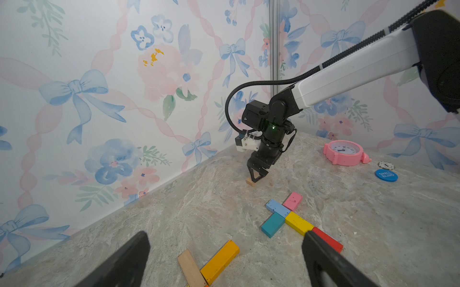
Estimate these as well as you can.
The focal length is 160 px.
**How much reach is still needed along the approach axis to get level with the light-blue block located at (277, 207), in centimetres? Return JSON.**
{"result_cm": 25.9}

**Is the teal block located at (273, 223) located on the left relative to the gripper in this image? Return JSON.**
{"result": false}

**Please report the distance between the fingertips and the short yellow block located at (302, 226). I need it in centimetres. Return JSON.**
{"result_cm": 36.5}

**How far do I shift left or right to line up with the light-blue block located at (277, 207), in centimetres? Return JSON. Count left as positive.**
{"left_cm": -13.7}

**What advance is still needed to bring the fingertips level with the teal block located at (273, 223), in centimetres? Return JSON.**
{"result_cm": 21.5}

